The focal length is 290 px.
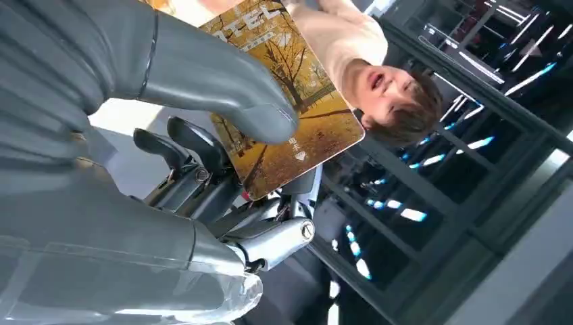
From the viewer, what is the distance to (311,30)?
90.8 centimetres

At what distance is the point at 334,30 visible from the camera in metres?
0.88

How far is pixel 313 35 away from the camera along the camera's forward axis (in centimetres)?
90.3
